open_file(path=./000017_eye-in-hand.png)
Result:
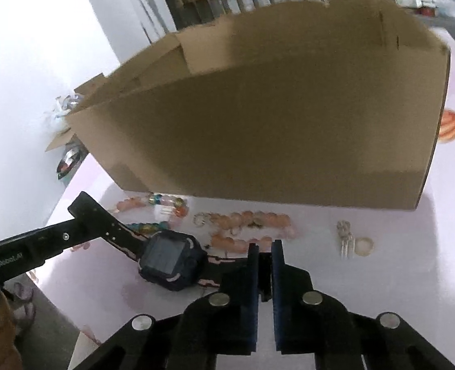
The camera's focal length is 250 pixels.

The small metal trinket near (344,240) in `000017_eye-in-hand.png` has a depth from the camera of one hundred forty-nine millimetres.
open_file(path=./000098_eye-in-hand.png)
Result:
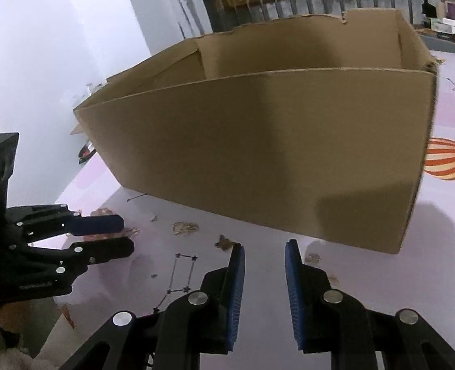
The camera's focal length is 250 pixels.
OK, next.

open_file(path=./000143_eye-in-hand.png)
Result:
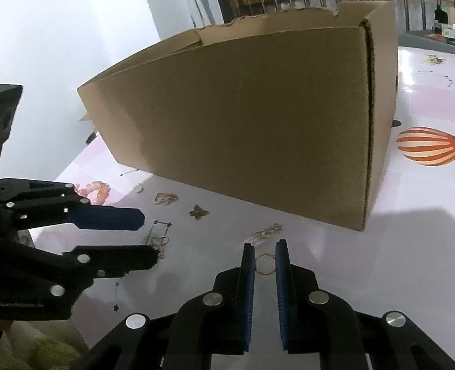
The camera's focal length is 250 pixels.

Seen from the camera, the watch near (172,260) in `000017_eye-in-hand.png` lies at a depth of one hundred sixty-one millimetres.
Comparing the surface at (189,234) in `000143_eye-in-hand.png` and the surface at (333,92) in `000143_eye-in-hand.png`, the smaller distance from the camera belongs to the surface at (333,92) in `000143_eye-in-hand.png`.
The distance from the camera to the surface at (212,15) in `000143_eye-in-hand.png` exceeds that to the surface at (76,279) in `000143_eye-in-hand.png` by one thousand one hundred fifty millimetres.
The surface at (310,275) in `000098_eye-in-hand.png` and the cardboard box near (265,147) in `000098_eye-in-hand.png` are sixty-two millimetres apart.
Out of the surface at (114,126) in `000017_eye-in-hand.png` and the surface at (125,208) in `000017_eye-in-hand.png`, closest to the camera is the surface at (114,126) in `000017_eye-in-hand.png`.
